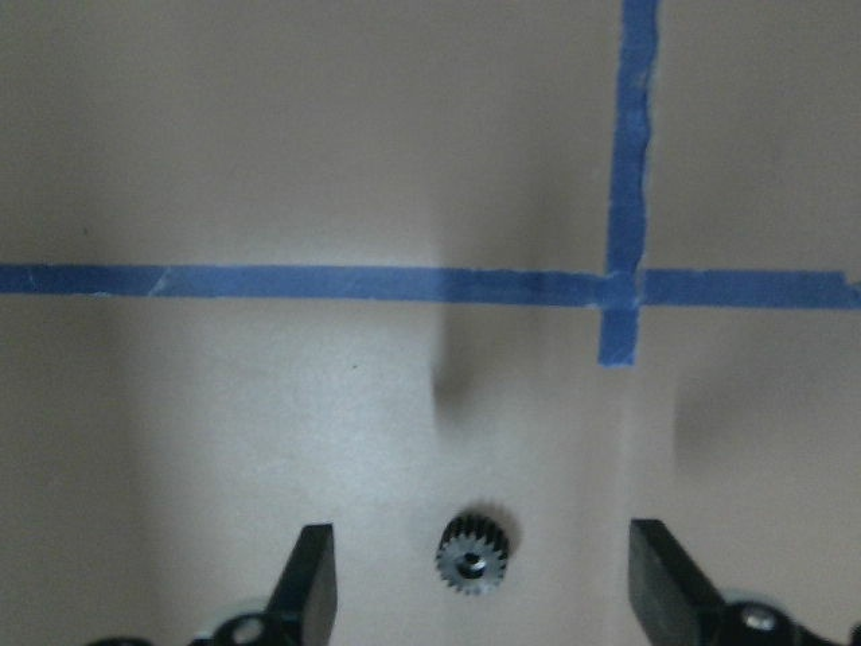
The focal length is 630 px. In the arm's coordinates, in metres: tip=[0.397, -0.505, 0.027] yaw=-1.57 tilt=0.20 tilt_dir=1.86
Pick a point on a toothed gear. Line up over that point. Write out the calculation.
Toothed gear: at (474, 544)
Where the gripper would land: (492, 492)
Offset right in the picture ≈ -0.005 m
Offset up in the picture ≈ -0.016 m
Picture right, in the arm's axes = (cos(yaw), sin(yaw)) = (cos(-1.57), sin(-1.57)) = (0.001, -1.000)
Picture up, in the arm's axes = (-sin(yaw), cos(yaw)) = (1.000, 0.001)
Move = offset right · picture right + offset up · picture up = -0.005 · (0.001, -1.000) + (-0.016) · (1.000, 0.001) = (-0.016, 0.005) m
New position = tip + move = (0.397, -0.505) + (-0.016, 0.005) = (0.381, -0.500) m
Distance to move = √((-0.016)² + 0.005²) = 0.017 m
Lined up already (within 0.02 m)? 0.017 < 0.02, so yes
